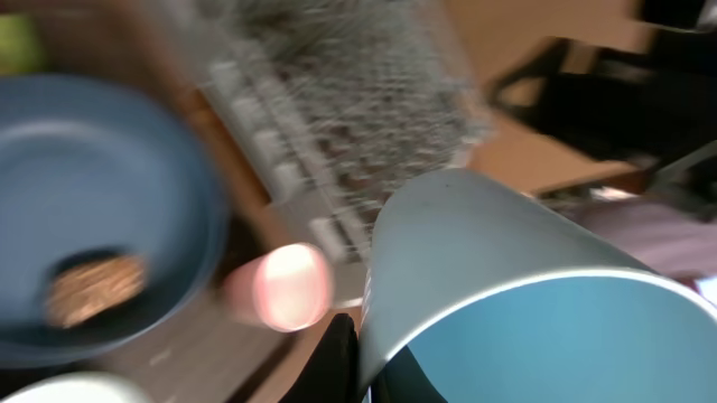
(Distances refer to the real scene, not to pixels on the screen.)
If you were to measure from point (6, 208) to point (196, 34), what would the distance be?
215 millimetres

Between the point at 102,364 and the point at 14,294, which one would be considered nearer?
the point at 14,294

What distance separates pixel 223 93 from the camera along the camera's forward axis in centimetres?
37.5

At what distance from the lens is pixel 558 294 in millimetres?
122

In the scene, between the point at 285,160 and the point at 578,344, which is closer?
the point at 578,344

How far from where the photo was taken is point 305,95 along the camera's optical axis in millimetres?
501

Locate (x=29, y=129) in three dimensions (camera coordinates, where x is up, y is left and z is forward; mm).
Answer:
(57, 261, 283)

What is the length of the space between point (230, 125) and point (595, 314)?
37.7 cm

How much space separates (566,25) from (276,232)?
67.2cm

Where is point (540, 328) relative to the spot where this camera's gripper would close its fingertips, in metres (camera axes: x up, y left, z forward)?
(-0.010, -0.063, 0.029)

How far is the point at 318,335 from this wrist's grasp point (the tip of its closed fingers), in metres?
0.37

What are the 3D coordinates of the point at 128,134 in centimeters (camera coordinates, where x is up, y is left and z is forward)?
(6.1, 21.4, 33.0)

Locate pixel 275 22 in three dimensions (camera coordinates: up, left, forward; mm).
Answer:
(243, 117, 492)

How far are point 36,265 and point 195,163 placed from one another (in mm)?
139

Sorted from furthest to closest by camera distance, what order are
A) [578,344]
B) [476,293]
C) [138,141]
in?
1. [138,141]
2. [578,344]
3. [476,293]

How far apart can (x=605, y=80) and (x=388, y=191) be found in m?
0.38

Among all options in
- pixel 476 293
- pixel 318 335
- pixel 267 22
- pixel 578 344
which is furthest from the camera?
pixel 267 22

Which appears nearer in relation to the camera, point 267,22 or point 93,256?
point 93,256

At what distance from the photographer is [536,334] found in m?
0.12

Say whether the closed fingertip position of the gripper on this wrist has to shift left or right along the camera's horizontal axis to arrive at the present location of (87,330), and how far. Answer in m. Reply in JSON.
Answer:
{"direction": "left", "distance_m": 0.201}

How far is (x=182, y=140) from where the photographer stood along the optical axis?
1.084ft

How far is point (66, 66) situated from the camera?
0.31 m

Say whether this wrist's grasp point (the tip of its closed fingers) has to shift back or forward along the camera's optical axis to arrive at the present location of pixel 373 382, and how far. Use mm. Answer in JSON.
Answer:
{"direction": "back", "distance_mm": 27}

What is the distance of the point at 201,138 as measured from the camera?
1.280ft

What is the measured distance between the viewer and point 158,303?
29.6 cm

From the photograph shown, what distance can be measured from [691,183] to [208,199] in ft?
1.14

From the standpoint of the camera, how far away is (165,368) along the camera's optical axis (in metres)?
0.32
